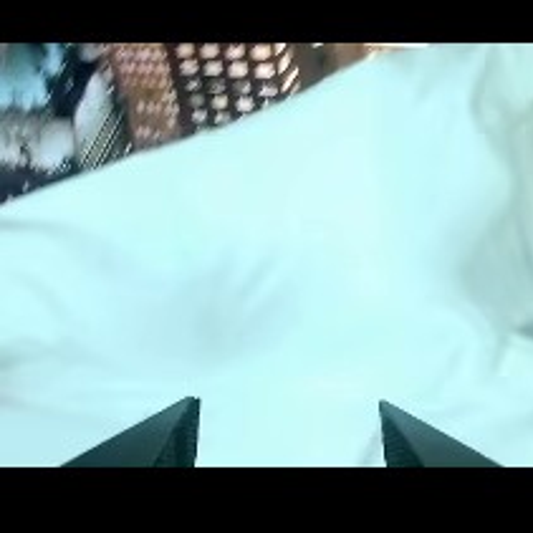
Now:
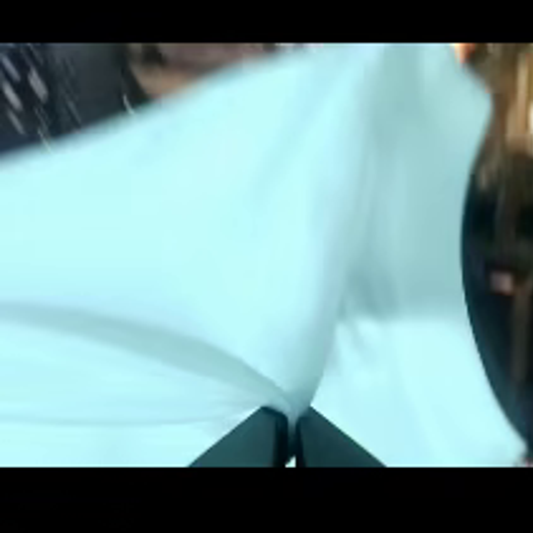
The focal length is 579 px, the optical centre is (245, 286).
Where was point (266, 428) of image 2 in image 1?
on the gripper
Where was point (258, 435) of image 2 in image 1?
on the gripper
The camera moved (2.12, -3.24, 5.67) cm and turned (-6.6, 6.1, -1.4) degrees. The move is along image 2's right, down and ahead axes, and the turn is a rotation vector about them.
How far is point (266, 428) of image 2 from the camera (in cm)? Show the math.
Match in image 1: it moves with the camera, so can't triangulate
Depth ≈ 13.7 cm
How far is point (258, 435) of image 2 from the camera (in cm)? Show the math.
Match in image 1: it moves with the camera, so can't triangulate
Depth ≈ 13.2 cm
